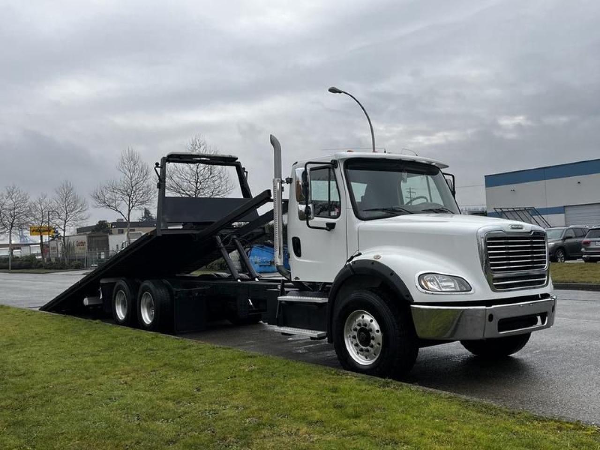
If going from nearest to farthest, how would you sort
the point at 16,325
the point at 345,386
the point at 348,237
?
the point at 345,386, the point at 348,237, the point at 16,325

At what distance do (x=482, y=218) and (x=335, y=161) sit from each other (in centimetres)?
180

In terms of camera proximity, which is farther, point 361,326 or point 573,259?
point 573,259

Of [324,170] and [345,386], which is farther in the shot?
[324,170]

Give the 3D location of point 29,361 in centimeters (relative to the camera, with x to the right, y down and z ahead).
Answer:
(-336, 170, 768)

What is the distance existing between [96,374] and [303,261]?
2.75 metres

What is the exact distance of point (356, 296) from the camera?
6547 millimetres

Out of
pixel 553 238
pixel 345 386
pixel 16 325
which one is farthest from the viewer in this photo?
pixel 553 238

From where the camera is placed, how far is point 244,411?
16.6ft

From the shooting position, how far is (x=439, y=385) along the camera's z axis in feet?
21.4

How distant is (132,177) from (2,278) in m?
11.3

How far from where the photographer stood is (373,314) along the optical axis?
6395 mm

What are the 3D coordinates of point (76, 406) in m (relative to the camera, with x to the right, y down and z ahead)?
(-1.96, 1.59, 5.42)

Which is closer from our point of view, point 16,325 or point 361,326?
point 361,326

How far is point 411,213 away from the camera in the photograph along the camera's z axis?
713 centimetres

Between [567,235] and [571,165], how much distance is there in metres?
24.4

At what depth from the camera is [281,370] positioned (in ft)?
21.6

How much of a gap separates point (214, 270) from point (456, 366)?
675cm

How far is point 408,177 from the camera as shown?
756 centimetres

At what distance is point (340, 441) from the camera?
4266 mm

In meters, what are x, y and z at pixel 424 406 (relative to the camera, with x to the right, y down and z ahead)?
(1.02, 1.48, 5.05)

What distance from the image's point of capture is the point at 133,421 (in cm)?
491

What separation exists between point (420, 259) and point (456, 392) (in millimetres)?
1383
